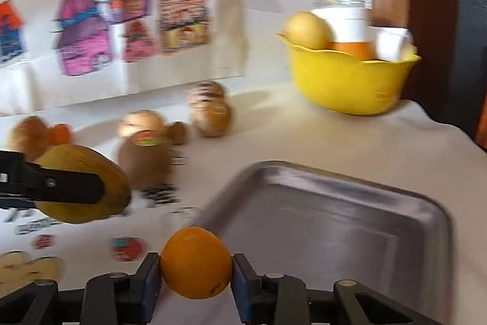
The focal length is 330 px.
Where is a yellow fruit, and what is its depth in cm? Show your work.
Position in the image: (195, 261)
Endpoints: (196, 227), (196, 298)
Size in the image = 298 − 227 = 71 px
Physical size ≈ 2.8 cm
Distance from the camera = focal length × physical size ÷ size in the image = 330 × 2.8 ÷ 71 = 13.0 cm
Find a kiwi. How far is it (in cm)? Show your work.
Position in the image: (146, 153)
Endpoints: (136, 133), (155, 186)
Size in the image = √((155 − 136)² + (186 − 133)²) = 56 px
Physical size ≈ 5.2 cm
Distance from the camera = focal length × physical size ÷ size in the image = 330 × 5.2 ÷ 56 = 30.6 cm
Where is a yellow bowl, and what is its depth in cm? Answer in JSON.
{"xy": [337, 80], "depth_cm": 38.5}
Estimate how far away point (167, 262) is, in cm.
12.5
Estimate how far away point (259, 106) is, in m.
0.47
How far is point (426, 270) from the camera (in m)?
0.20
